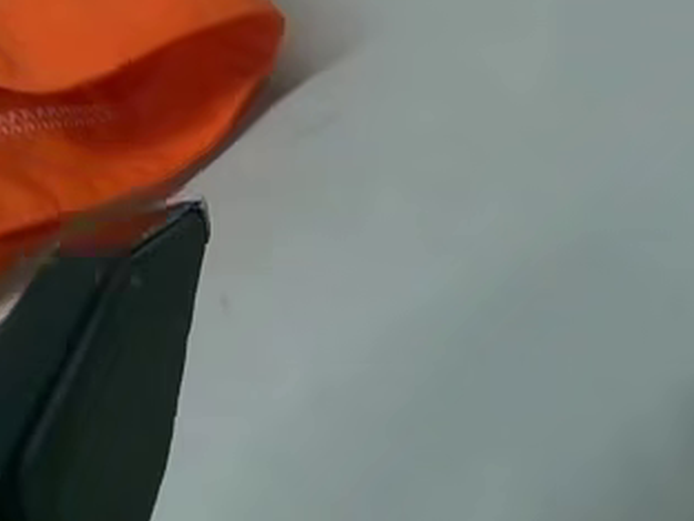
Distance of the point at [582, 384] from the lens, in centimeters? 13.8 cm
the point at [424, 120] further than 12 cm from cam Yes
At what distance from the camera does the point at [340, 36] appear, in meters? 0.211 m
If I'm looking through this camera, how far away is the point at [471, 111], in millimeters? 184 mm
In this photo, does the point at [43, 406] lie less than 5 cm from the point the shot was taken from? No
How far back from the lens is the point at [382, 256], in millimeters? 172 mm
